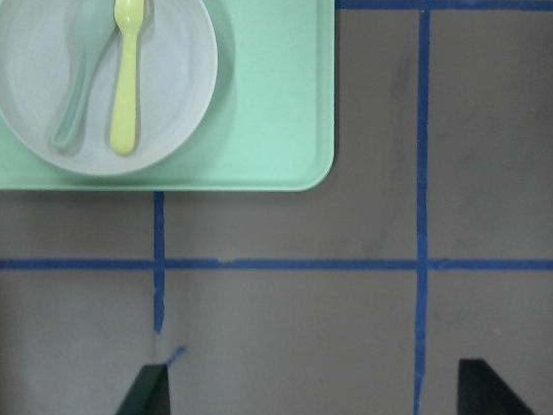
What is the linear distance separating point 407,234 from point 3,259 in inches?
14.64

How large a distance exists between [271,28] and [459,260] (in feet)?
0.896

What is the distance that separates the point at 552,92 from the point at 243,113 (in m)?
0.284

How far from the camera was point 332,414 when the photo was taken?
44.5 centimetres

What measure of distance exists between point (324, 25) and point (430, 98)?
0.117 m

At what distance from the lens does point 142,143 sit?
429 mm

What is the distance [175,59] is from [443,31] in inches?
9.60

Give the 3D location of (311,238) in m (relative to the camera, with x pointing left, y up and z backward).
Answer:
(-0.032, -0.029, -0.437)

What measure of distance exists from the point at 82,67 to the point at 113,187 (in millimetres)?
111

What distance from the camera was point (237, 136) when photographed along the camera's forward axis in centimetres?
42.9

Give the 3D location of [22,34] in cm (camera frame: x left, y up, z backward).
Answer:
(22.2, 15.2, -41.2)

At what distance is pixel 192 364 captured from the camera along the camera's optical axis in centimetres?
44.1

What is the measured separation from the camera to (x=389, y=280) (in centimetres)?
44.0

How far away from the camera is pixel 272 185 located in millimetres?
429

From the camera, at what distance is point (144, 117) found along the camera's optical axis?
0.427 meters

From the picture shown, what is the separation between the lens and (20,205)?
0.432 m

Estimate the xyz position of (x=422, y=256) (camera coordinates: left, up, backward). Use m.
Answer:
(-0.135, -0.045, -0.440)

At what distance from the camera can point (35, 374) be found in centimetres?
43.9
